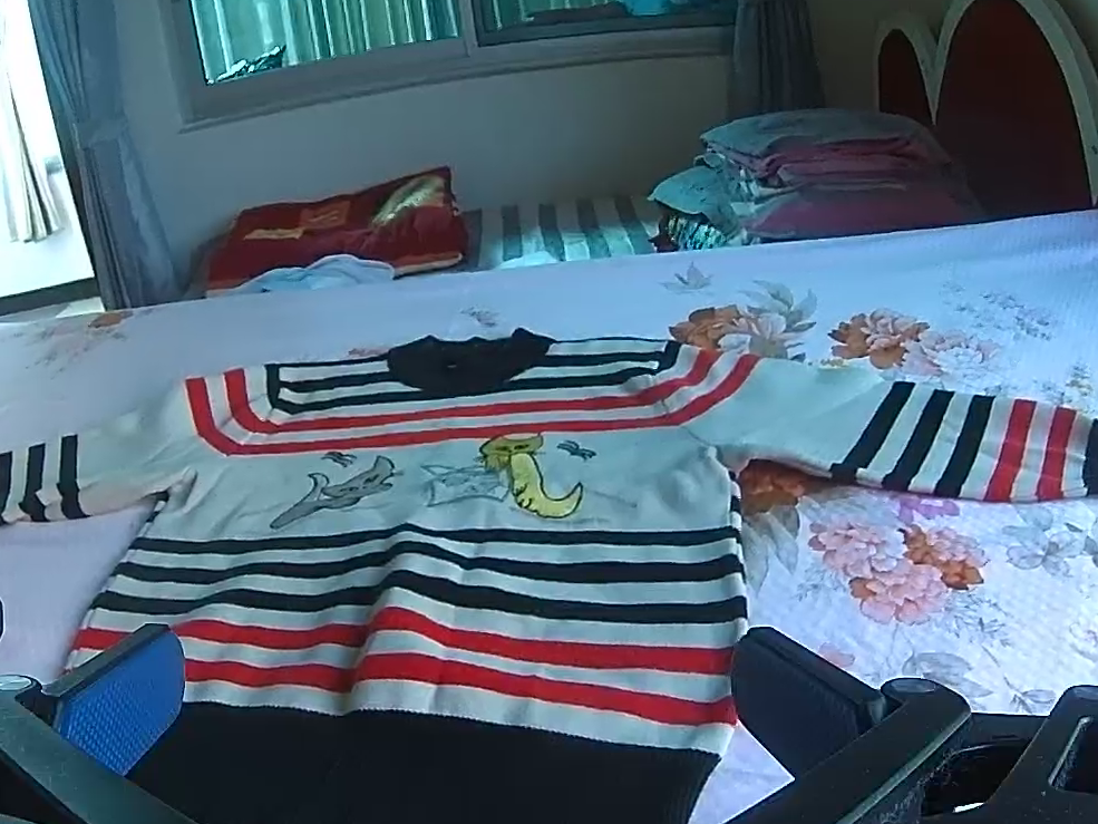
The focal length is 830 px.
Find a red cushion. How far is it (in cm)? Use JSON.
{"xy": [402, 223], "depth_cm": 189.2}
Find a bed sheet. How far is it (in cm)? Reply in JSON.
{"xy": [1033, 626], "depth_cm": 38.4}
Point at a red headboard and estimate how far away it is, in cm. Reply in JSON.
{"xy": [1009, 91], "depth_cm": 130.0}
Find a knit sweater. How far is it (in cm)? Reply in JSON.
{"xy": [446, 580], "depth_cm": 49.7}
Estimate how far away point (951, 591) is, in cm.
42.5
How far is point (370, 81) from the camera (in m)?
2.163
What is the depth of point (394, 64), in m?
2.154
